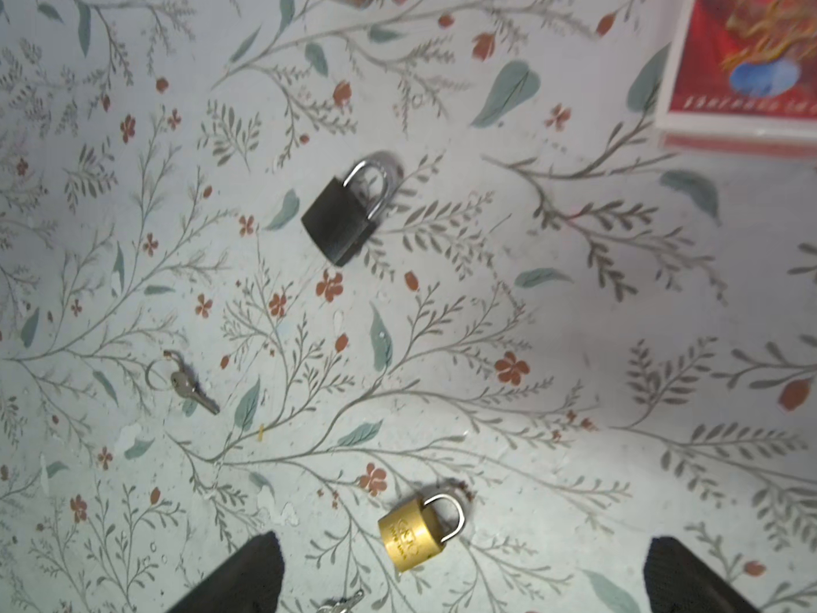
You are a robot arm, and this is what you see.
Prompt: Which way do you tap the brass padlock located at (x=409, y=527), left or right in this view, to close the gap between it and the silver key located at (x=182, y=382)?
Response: left

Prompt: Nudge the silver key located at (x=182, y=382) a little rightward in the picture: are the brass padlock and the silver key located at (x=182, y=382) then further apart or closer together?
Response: closer together

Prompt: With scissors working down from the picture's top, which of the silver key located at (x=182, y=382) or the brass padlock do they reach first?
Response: the silver key

